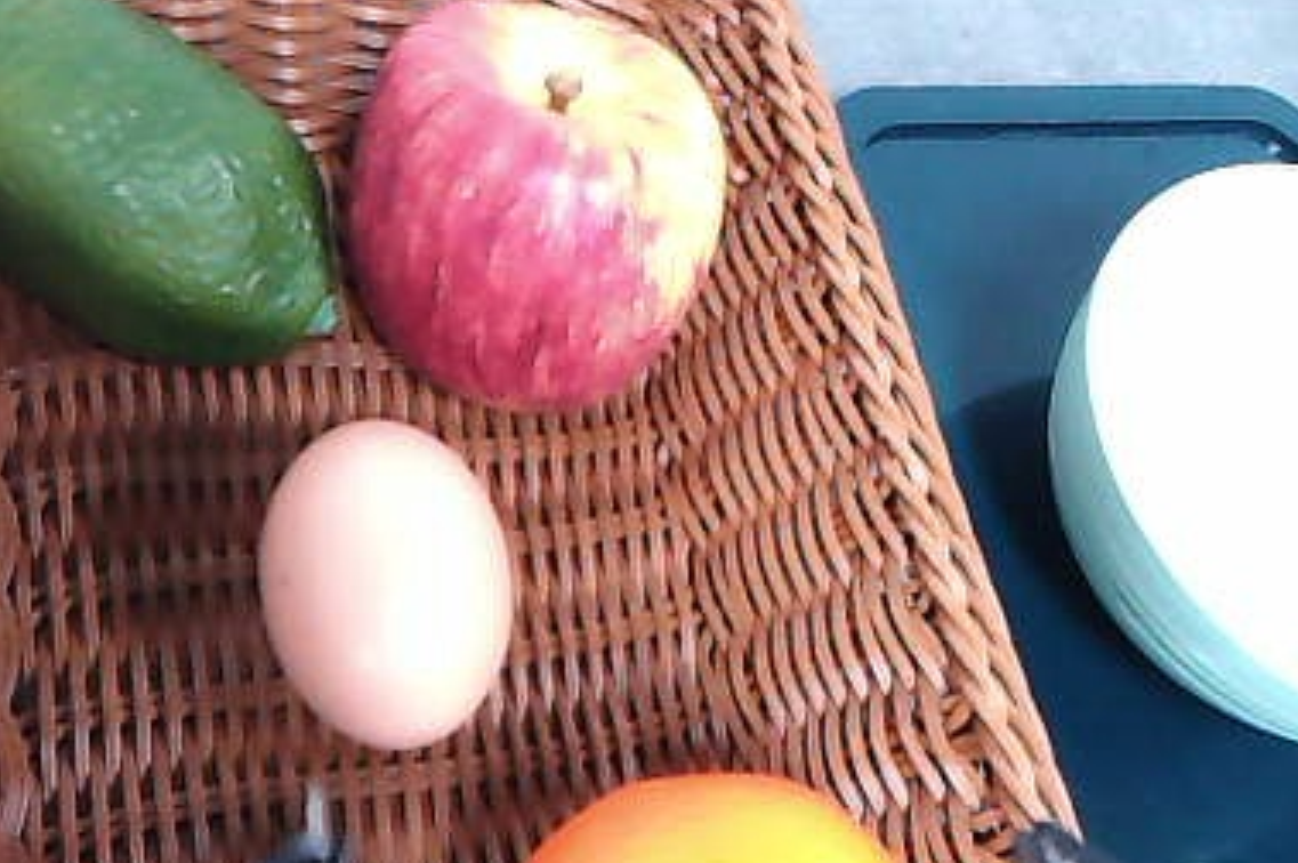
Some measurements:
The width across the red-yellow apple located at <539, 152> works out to 67mm.
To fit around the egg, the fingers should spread 43mm.
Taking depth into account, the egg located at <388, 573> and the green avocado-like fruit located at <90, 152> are 88mm apart.
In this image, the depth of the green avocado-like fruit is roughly 265mm.
